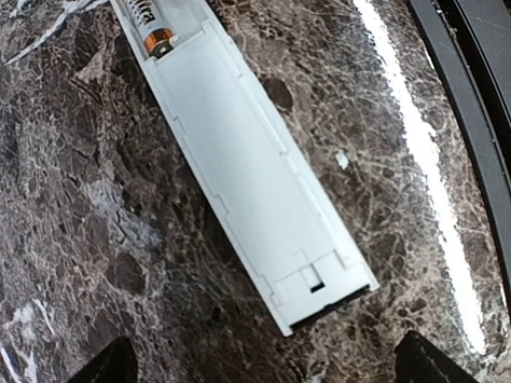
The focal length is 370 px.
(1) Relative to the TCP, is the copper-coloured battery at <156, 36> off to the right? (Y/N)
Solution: N.
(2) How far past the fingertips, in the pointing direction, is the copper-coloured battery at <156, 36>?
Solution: 54 mm ahead.
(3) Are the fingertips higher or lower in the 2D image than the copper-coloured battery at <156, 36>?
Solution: In the 2D image, the fingertips appear lower than the copper-coloured battery at <156, 36>.
